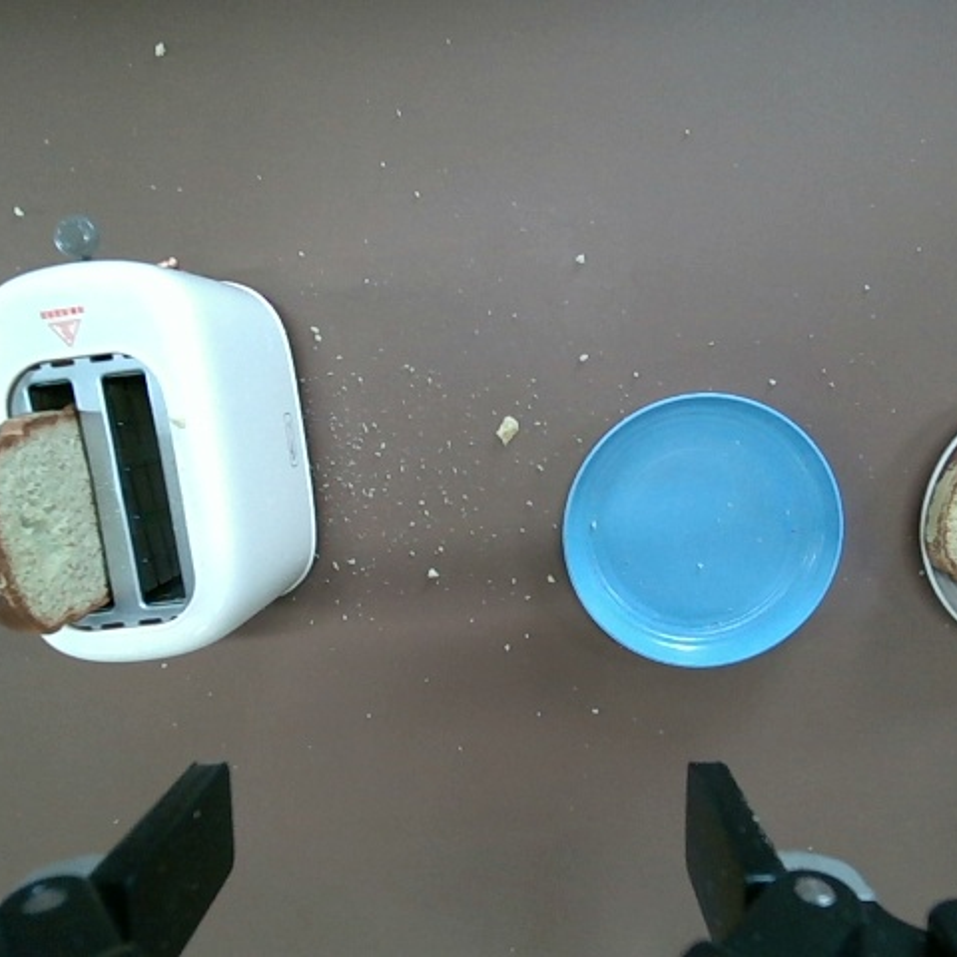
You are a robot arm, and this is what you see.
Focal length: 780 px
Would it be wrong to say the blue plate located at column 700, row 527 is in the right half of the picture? no
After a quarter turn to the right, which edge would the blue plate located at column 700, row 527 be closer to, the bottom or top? bottom
